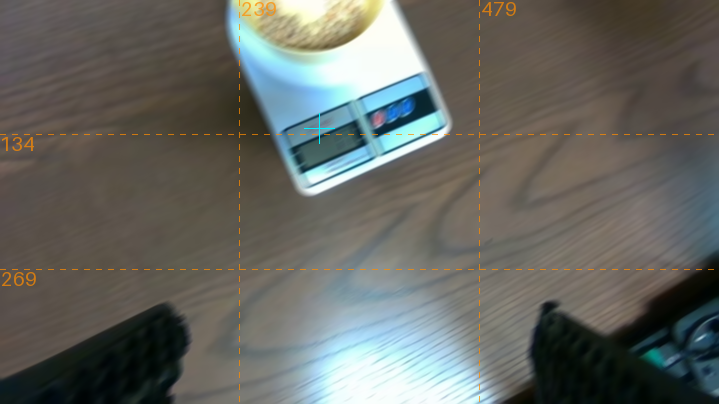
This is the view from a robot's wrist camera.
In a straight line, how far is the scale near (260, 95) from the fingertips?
10.5 in
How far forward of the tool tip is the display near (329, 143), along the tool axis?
9.5 in
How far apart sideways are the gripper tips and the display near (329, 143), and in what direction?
left 1.1 in
